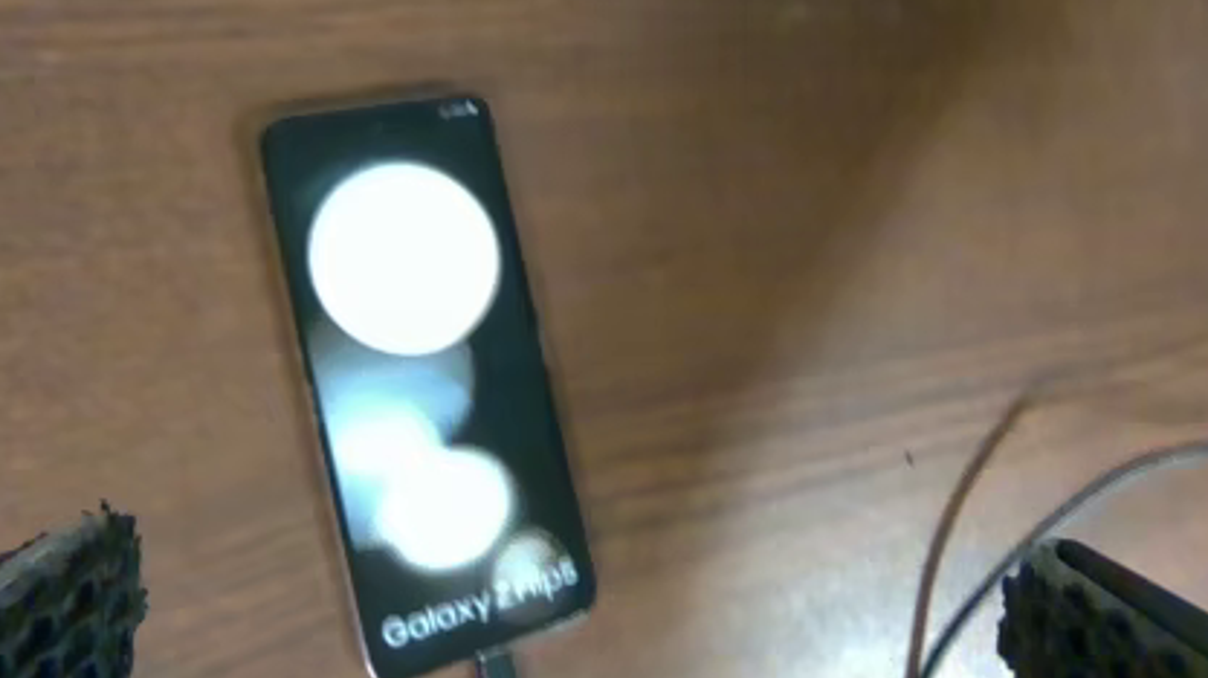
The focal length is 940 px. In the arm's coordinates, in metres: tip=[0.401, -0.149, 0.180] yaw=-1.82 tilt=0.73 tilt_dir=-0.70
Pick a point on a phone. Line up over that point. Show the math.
Phone: at (464, 549)
Spot straight below the gripper: (344, 483)
Offset right in the image: about 0.036 m
Offset up in the image: about -0.020 m
Image right, in the arm's axes = (cos(yaw), sin(yaw)) = (cos(-1.82), sin(-1.82)) = (-0.247, -0.969)
Image up, in the arm's axes = (-sin(yaw), cos(yaw)) = (0.969, -0.247)
Move = offset right * image right + offset up * image up = 0.036 * (-0.247, -0.969) + (-0.020) * (0.969, -0.247) = (-0.028, -0.030) m
Target = tip + move = (0.401, -0.149) + (-0.028, -0.030) = (0.373, -0.179) m
Distance to move = sqrt((-0.028)^2 + (-0.030)^2) = 0.041 m
Lined up before moving (within 0.02 m)? 0.041 >= 0.02, so no
